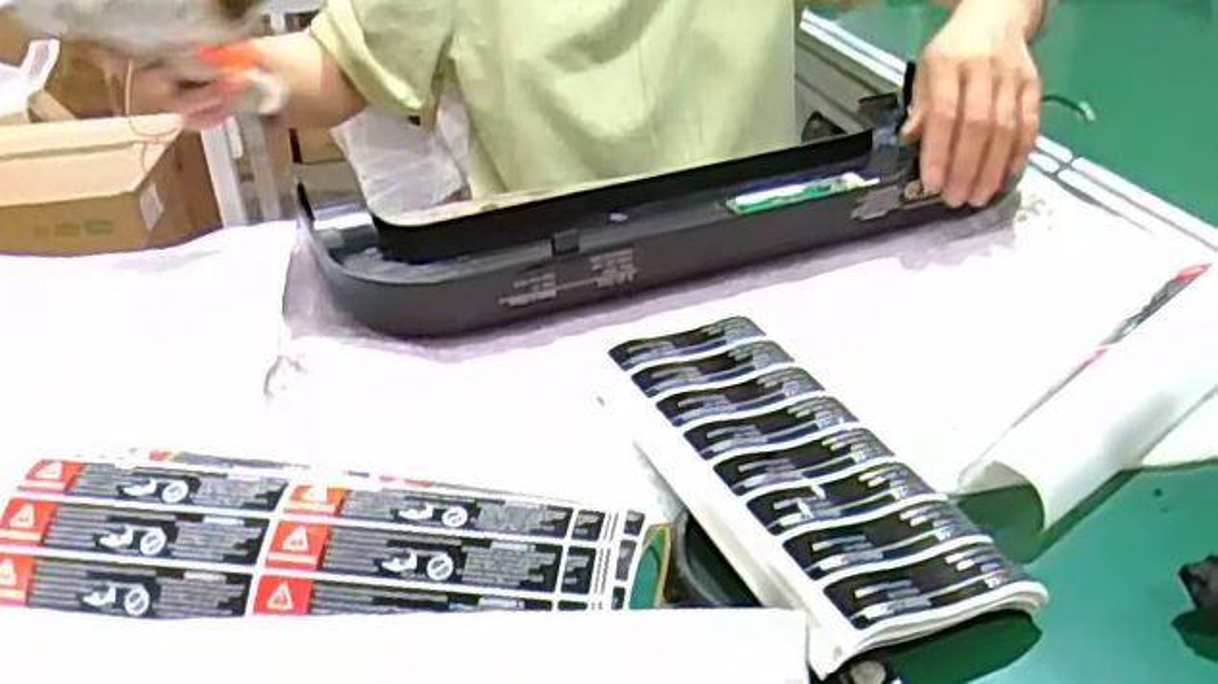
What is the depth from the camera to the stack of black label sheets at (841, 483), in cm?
47.7
